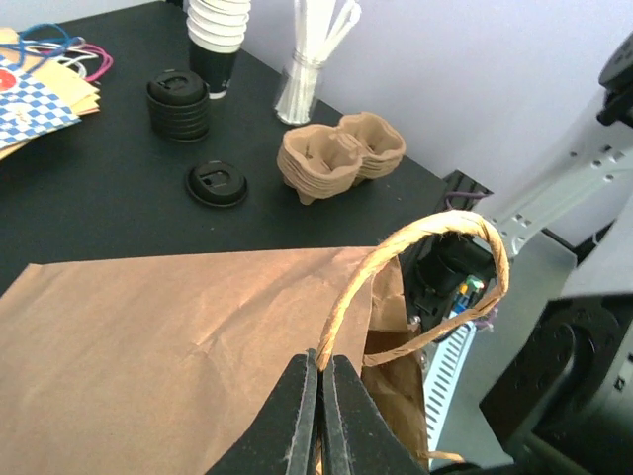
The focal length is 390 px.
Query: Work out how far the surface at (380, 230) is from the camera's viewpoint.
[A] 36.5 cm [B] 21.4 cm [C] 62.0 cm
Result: C
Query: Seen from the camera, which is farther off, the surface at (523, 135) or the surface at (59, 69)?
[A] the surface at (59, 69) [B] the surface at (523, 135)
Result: B
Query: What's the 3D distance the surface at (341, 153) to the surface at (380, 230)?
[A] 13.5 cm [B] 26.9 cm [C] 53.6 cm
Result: A
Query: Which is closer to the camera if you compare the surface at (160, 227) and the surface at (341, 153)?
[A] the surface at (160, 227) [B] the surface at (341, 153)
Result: A
